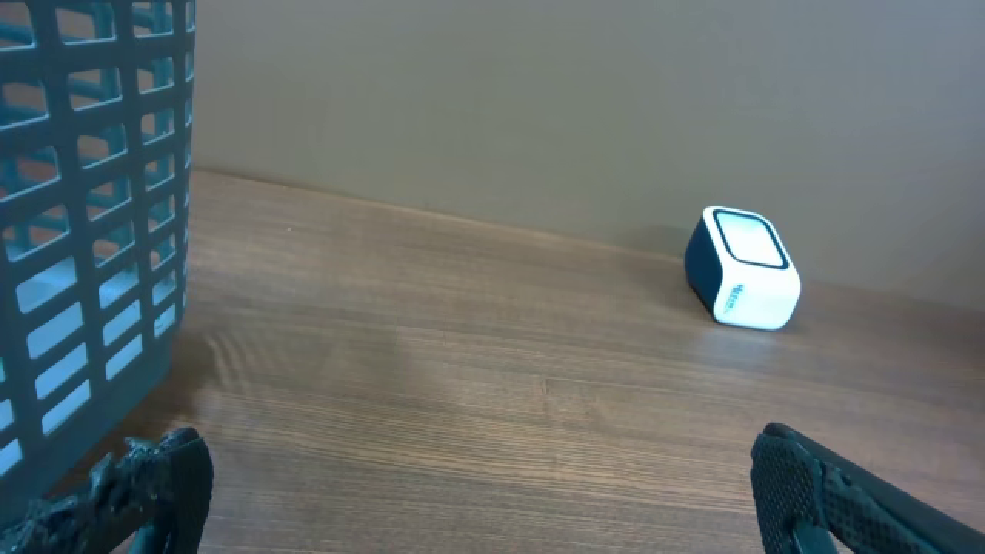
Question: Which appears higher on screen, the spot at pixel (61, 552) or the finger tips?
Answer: The finger tips

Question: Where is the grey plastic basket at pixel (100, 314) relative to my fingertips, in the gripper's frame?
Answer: Left by 178 millimeters, down by 42 millimeters, forward by 123 millimeters

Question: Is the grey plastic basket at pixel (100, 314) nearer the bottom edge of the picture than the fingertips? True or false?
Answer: False

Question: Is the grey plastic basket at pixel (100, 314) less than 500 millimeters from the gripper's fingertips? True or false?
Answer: True

